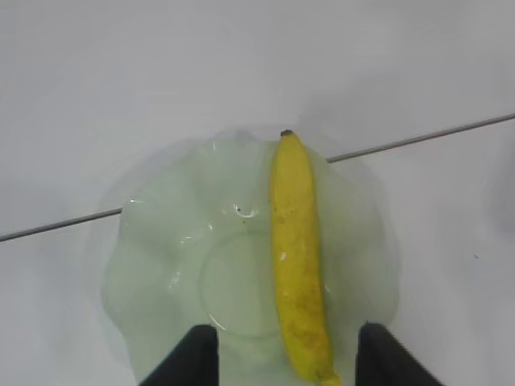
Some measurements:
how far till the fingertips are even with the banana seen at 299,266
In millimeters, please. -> 251
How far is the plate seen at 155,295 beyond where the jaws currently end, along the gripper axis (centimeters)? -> 24.7
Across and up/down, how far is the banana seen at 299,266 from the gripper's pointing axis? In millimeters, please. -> right by 13, down by 94
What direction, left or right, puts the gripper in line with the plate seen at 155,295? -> left
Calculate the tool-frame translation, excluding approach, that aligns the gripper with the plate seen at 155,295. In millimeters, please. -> left by 100, down by 118
